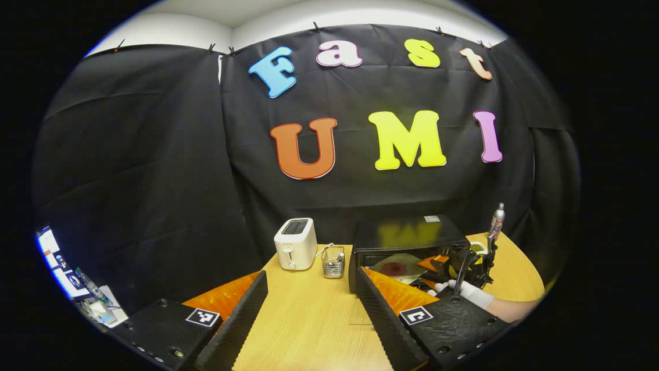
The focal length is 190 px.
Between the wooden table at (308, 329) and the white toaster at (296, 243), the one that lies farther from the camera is the white toaster.
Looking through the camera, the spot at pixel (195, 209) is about 59.1 centimetres away.
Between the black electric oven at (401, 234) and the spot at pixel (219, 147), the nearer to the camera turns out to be the black electric oven at (401, 234).
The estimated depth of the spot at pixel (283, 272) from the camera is 58.8 centimetres.
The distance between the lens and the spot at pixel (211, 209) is 65.8 centimetres.
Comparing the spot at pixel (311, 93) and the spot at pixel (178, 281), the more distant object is the spot at pixel (311, 93).
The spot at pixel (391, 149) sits 74.1 centimetres from the camera.
